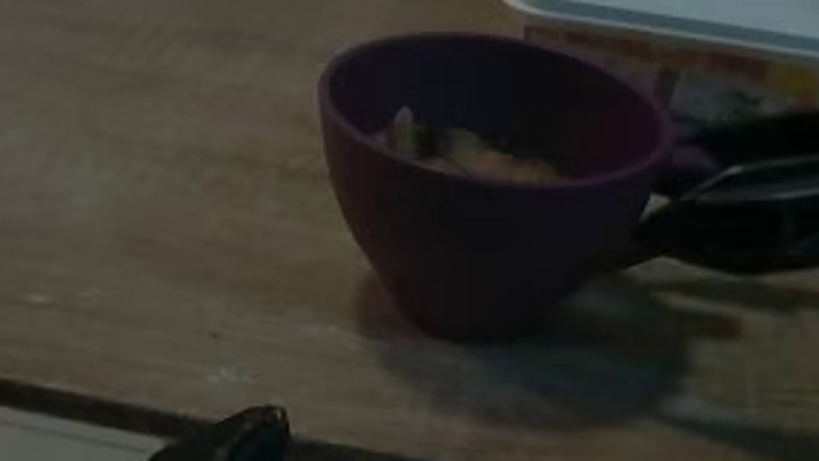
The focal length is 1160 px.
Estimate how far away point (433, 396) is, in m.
0.31
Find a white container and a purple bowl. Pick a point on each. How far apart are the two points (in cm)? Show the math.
White container: pixel (740, 24), depth: about 43.5 cm
Purple bowl: pixel (473, 253), depth: about 29.2 cm
Difference in the image plane: about 13.1 cm
Depth difference = 43.5 - 29.2 = 14.3 cm
Distance = sqrt(difference in the image plane^2 + depth difference^2) = sqrt(13.1^2 + 14.3^2) = 19.4 cm
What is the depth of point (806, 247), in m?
0.29
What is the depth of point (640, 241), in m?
0.31
